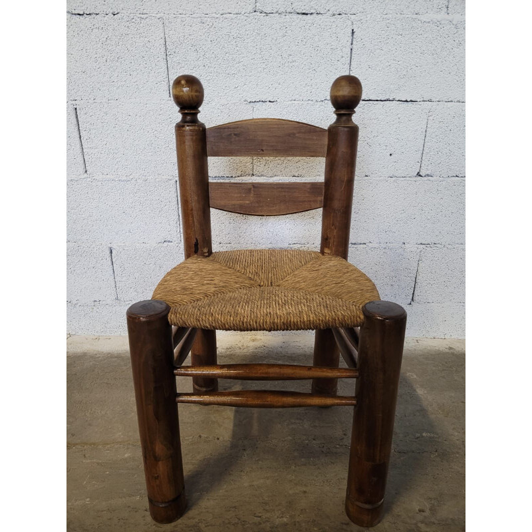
required jaw opening for the wooden leg at (157, 407):
71 mm
more distant of the concrete block at (261, 55) / the woven straw seat:
the concrete block
farther one between the wooden leg at (157, 407) and the chair backrest:
the chair backrest
the concrete block at (261, 55) span:
466 mm
